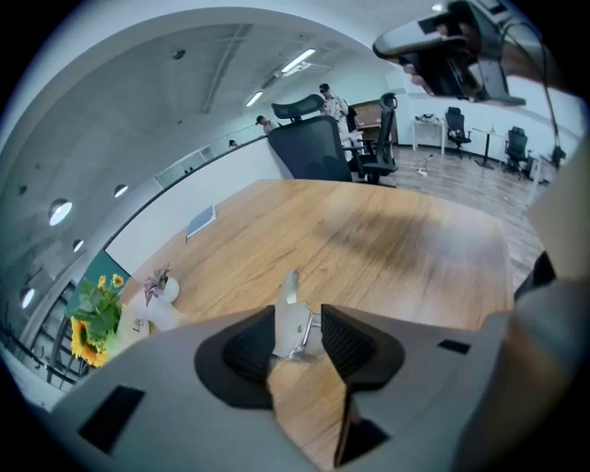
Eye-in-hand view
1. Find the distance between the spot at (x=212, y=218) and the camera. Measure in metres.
0.524 m.
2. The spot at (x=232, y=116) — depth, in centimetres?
399.4 cm.
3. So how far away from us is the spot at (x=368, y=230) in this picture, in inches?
9.2 in.
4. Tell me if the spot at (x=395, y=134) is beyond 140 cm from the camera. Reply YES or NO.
YES.
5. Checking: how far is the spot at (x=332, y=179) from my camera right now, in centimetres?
93.8 cm.
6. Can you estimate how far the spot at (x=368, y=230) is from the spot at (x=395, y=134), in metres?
4.688 m.
